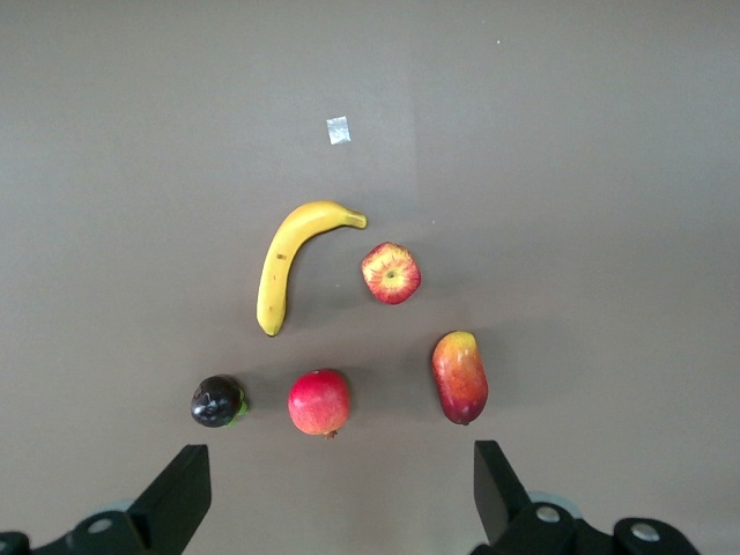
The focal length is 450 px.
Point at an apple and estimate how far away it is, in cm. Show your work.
Pixel: (391, 274)
Opposite edges: (377, 245), (404, 299)
Size in the image = √((404 - 377)² + (299 - 245)²) = 60 px
Real size ≈ 7.0 cm
Distance = focal length × real size / size in the image = 450 × 7.0 / 60 = 52.5 cm
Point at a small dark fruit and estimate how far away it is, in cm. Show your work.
Pixel: (216, 404)
Opposite edges: (191, 409), (243, 394)
Size in the image = √((243 - 191)² + (409 - 394)²) = 54 px
Real size ≈ 6.4 cm
Distance = focal length × real size / size in the image = 450 × 6.4 / 54 = 53.3 cm
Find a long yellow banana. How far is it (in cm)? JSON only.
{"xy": [319, 216], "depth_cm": 52.8}
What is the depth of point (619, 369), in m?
0.606
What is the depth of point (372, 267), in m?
0.510
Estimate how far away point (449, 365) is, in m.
0.550
